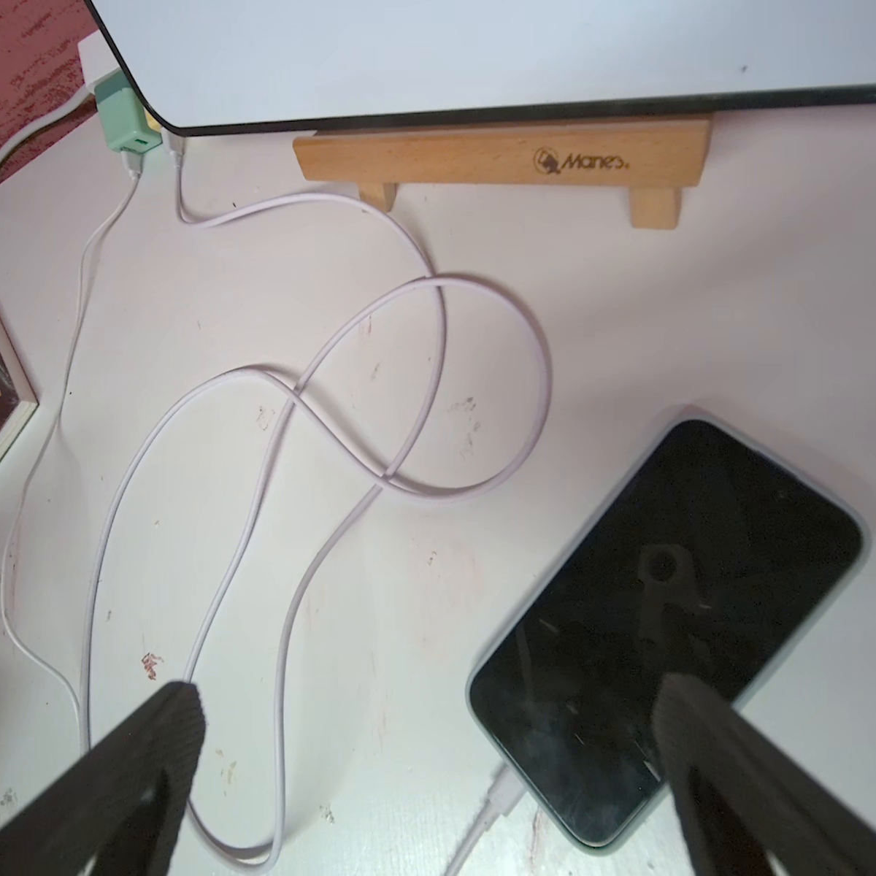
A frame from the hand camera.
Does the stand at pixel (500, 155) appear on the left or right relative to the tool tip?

Right.

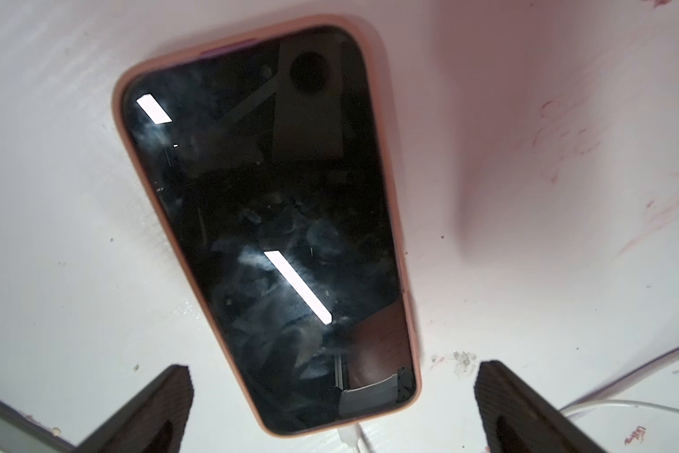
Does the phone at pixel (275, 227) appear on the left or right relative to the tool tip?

Left.

